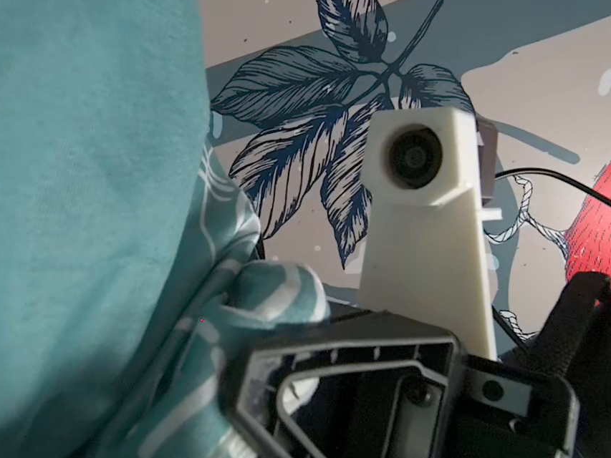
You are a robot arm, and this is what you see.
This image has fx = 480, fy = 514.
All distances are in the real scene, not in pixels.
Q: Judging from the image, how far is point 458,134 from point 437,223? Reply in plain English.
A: Just about 2.9 centimetres.
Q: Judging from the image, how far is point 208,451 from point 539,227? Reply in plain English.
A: Just about 55.2 centimetres.
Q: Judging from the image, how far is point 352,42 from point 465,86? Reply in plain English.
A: Just about 12.6 centimetres.
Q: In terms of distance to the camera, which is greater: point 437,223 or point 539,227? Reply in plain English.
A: That's point 539,227.
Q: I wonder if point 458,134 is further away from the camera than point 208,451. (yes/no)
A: yes
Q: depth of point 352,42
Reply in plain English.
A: It's roughly 54.3 centimetres from the lens.
